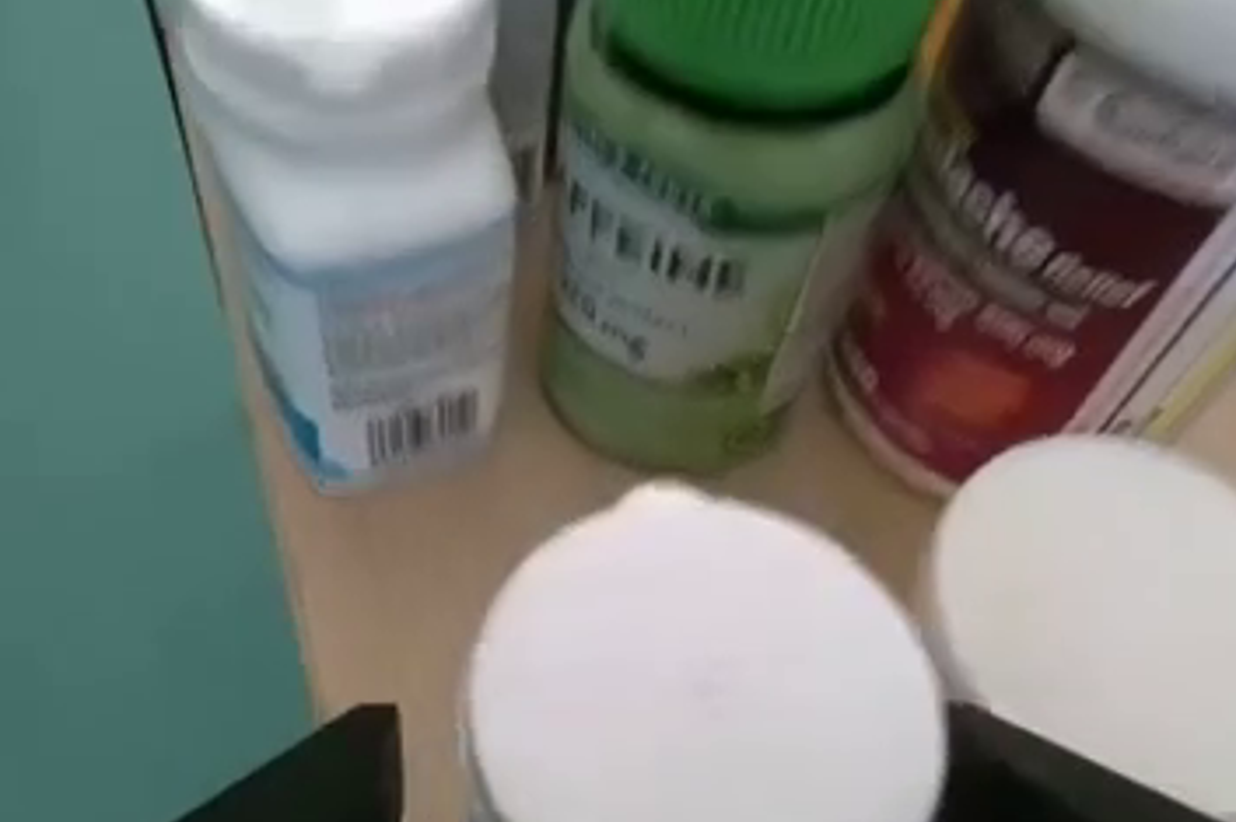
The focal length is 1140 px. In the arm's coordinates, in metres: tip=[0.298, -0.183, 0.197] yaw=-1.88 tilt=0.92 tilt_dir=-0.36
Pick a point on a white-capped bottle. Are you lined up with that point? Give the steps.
White-capped bottle: at (705, 778)
Going straight down, the gripper lands at: (657, 744)
Error right in the picture ≈ -0.001 m
Error up in the picture ≈ -0.013 m
Picture right, in the arm's axes = (cos(yaw), sin(yaw)) = (cos(-1.88), sin(-1.88)) = (-0.304, -0.953)
Picture up, in the arm's axes = (-sin(yaw), cos(yaw)) = (0.953, -0.304)
Move = error right × picture right + error up × picture up = -0.001 × (-0.304, -0.953) + (-0.013) × (0.953, -0.304) = (-0.012, 0.005) m
New position = tip + move = (0.298, -0.183) + (-0.012, 0.005) = (0.286, -0.178) m
Length of the move = √((-0.012)² + 0.005²) = 0.013 m
Lined up (within 0.02 m)? 0.013 < 0.02, so yes
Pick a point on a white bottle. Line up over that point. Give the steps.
White bottle: at (341, 180)
Going straight down, the gripper lands at: (657, 744)
Error right in the picture ≈ -0.037 m
Error up in the picture ≈ 0.073 m
Picture right, in the arm's axes = (cos(yaw), sin(yaw)) = (cos(-1.88), sin(-1.88)) = (-0.304, -0.953)
Picture up, in the arm's axes = (-sin(yaw), cos(yaw)) = (0.953, -0.304)
Move = error right × picture right + error up × picture up = -0.037 × (-0.304, -0.953) + 0.073 × (0.953, -0.304) = (0.081, 0.013) m
New position = tip + move = (0.298, -0.183) + (0.081, 0.013) = (0.379, -0.170) m
Length of the move = √(0.081² + 0.013²) = 0.082 m
Lined up before the move (within 0.02 m)? 0.082 ≥ 0.02, so no
